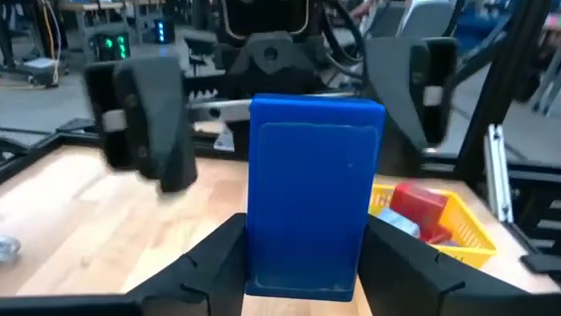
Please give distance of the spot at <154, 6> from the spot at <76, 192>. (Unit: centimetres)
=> 515.1 centimetres.
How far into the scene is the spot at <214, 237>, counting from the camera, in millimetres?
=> 84 millimetres.
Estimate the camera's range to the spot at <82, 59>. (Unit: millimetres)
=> 4210 millimetres.
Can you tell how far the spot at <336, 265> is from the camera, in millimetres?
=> 92 millimetres.
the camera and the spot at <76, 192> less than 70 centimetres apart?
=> Yes.
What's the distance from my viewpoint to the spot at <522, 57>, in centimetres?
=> 47.5 centimetres.
